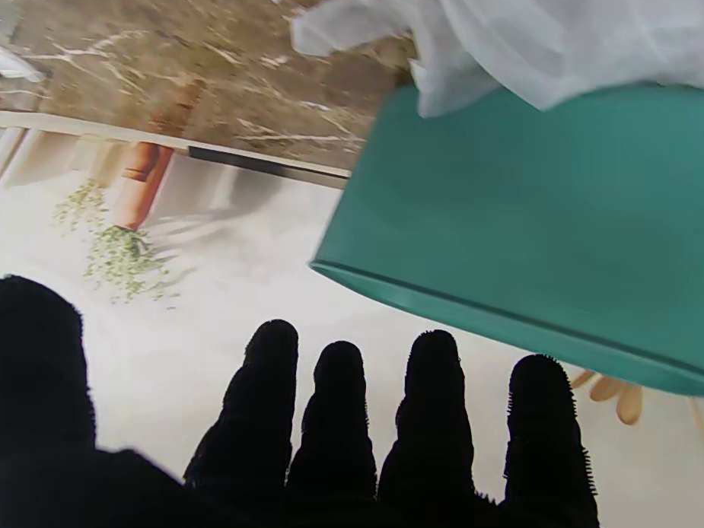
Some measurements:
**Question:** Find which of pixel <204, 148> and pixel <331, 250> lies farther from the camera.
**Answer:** pixel <204, 148>

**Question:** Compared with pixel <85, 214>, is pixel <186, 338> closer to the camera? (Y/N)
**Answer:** Y

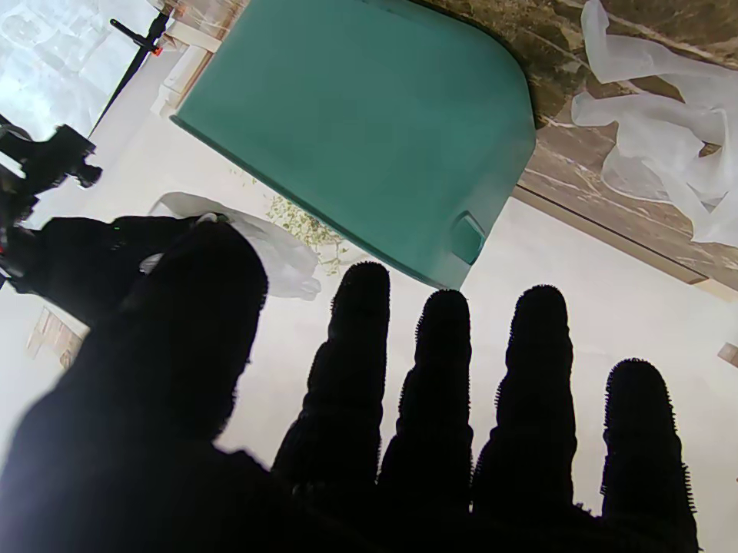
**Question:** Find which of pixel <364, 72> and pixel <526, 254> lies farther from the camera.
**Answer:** pixel <526, 254>

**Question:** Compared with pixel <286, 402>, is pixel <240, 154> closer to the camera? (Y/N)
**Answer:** Y

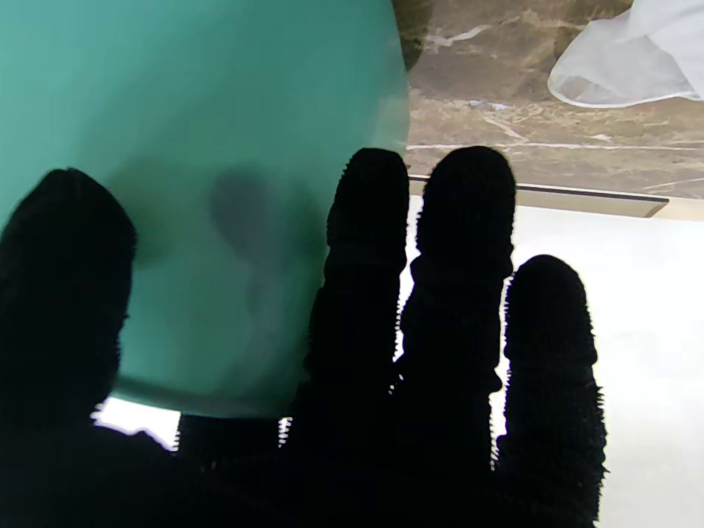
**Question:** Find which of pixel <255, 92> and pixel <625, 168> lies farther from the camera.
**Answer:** pixel <625, 168>

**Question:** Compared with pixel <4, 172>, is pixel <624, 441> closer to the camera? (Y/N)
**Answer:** N

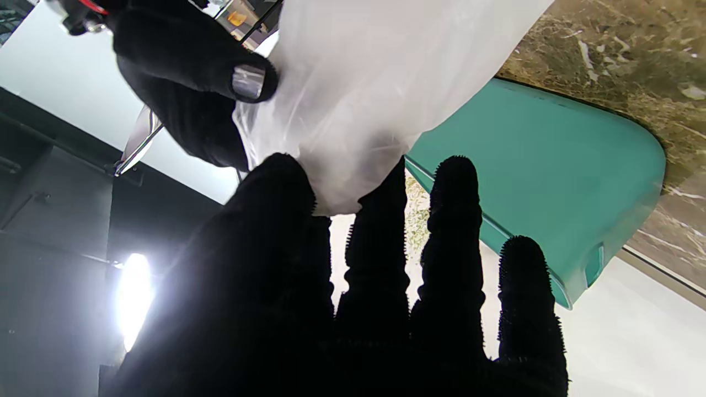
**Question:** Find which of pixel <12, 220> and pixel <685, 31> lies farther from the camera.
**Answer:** pixel <12, 220>

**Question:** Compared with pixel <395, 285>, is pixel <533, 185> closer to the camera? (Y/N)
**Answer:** N

